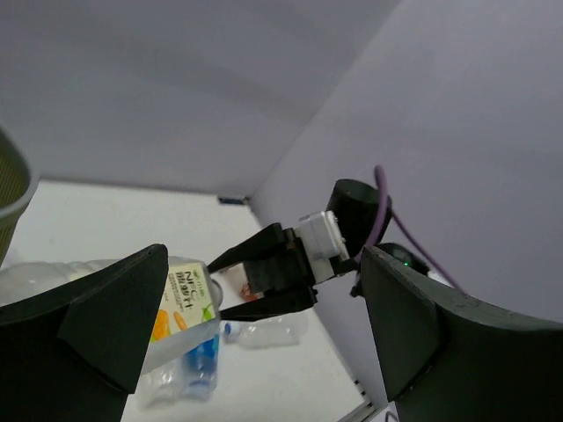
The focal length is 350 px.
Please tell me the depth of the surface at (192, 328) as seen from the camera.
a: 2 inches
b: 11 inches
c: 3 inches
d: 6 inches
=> b
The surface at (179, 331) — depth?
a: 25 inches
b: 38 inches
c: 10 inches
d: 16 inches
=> c
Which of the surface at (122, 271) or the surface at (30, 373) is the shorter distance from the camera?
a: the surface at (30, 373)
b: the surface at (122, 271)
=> a
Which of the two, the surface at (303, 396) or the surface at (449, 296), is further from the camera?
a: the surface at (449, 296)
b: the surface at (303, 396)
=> b
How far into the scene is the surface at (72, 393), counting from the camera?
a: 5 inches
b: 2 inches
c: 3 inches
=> c
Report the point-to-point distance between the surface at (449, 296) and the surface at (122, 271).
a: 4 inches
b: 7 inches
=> a
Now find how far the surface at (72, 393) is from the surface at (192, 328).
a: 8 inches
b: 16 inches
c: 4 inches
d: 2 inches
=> a
